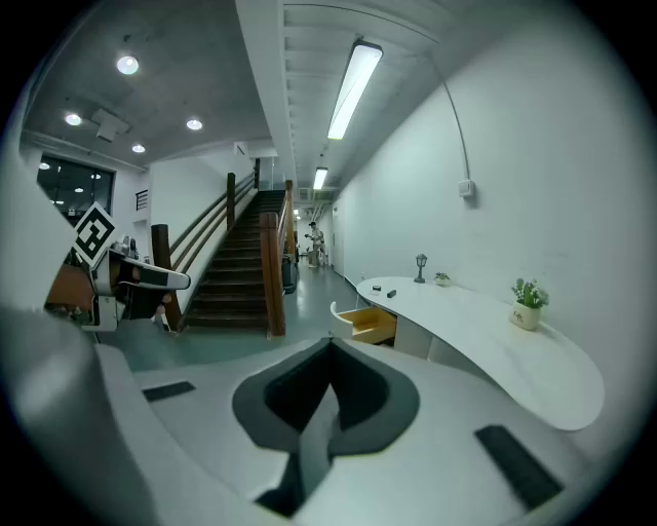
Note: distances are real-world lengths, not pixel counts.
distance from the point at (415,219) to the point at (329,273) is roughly 3.4 metres
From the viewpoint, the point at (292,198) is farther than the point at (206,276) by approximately 1.3 metres.
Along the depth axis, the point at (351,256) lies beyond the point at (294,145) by 0.9 metres.
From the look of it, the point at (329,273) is 4.5 metres from the camera.
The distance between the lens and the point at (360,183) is 2.4 metres.
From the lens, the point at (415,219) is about 1.2 metres away.
